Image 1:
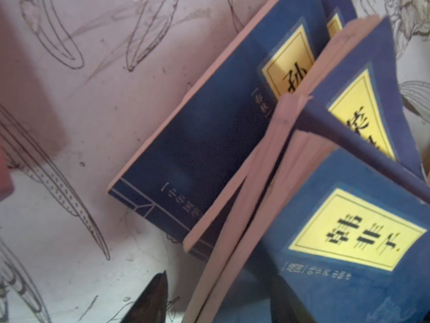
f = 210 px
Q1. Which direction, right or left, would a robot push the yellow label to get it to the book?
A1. left

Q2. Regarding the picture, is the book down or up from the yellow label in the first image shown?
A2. up

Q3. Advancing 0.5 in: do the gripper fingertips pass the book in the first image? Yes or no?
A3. no

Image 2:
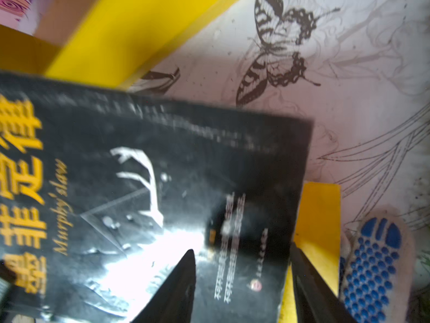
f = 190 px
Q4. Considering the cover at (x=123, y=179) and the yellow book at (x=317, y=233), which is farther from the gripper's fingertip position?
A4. cover

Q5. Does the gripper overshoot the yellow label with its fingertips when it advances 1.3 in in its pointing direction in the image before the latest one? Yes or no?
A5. yes

